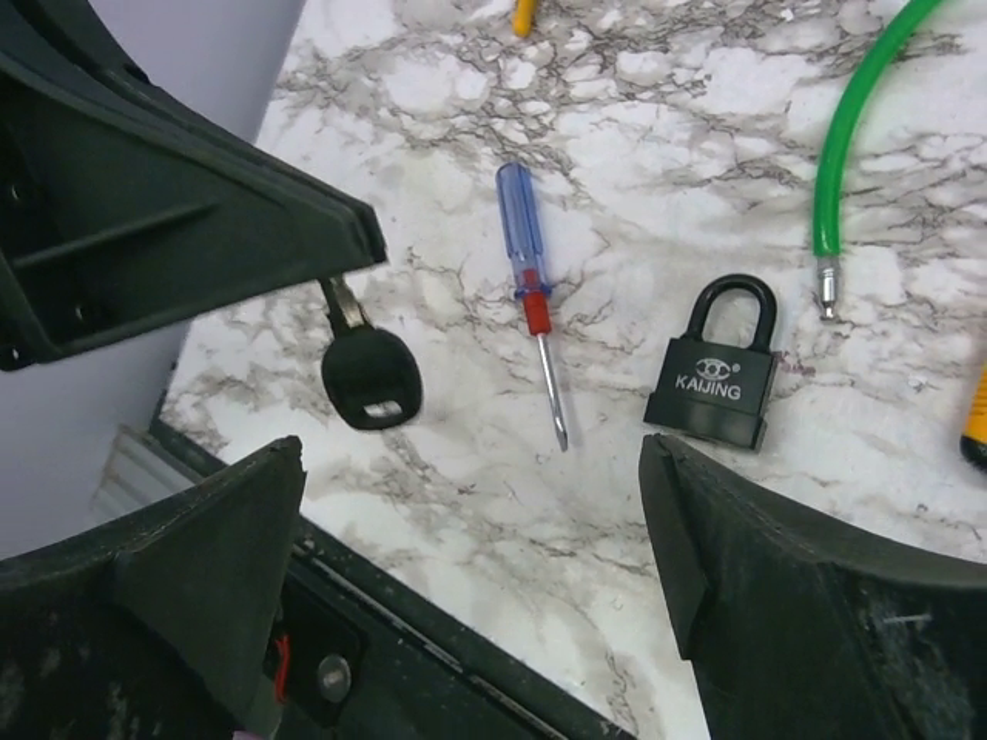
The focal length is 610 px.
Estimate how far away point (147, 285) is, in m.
0.15
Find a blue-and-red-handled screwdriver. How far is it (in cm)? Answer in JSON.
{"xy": [518, 216], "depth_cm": 38.5}
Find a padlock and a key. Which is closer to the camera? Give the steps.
Padlock: pixel (711, 393), depth ≈ 29.5 cm
Key: pixel (372, 378), depth ≈ 15.7 cm
Compare the depths: 15.7 < 29.5
Closer: key
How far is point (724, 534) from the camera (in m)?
0.10
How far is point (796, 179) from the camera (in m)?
0.32
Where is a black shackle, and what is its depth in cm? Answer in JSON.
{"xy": [756, 285], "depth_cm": 30.6}
